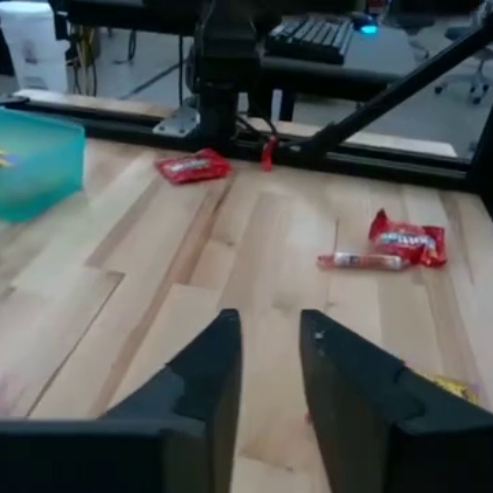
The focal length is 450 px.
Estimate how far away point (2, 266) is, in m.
0.39
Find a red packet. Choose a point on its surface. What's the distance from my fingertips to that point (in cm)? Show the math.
Where the fingertips would meet: pixel (272, 328), depth ≈ 11.0 cm
Red packet: pixel (201, 166), depth ≈ 56.1 cm
Ahead = object depth - fingertip depth = 56.1 - 11.0 = 45.1 cm
Right of the fingertips ≈ -4.7 cm
Down from the fingertips ≈ -12.5 cm
Straight-line distance = sqrt(ahead^2 + right^2 + down^2) = sqrt(45.1^2 + (-4.7)^2 + (-12.5)^2) = 47.0 cm
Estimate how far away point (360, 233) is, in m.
0.47
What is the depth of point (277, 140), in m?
0.60
